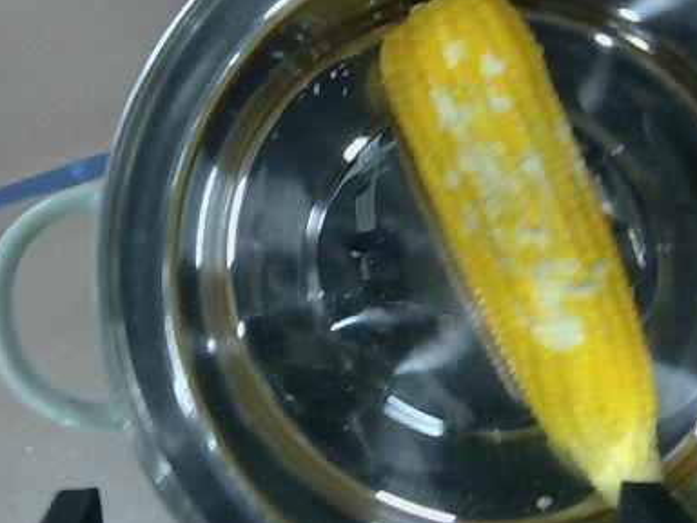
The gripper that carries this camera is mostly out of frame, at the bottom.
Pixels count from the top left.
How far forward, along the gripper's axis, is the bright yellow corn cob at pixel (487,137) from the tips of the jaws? 10.8 centimetres.
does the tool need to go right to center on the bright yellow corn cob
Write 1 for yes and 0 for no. 1
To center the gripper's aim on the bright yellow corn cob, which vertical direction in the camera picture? Up.
